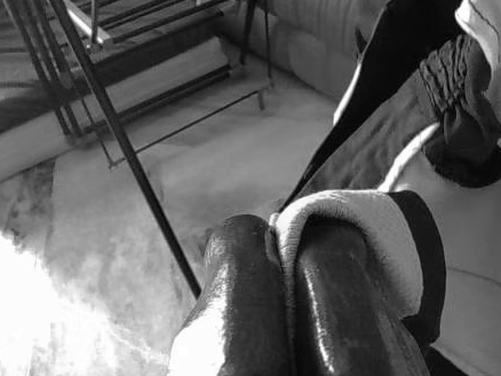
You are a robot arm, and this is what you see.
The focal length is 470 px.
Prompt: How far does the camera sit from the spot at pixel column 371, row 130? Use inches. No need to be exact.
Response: The depth is 8 inches.

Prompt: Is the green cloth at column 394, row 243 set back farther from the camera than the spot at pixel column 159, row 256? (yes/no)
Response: No

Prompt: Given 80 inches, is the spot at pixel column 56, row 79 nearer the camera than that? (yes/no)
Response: Yes

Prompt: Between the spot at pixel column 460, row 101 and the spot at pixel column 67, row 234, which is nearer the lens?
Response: The spot at pixel column 460, row 101 is nearer the lens.

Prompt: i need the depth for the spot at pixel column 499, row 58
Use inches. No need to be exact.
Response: Depth: 6 inches.

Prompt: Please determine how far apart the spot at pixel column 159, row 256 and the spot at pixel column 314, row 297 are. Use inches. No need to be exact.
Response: About 36 inches.

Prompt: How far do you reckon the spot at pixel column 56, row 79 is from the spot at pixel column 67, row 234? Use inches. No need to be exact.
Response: The distance is about 14 inches.

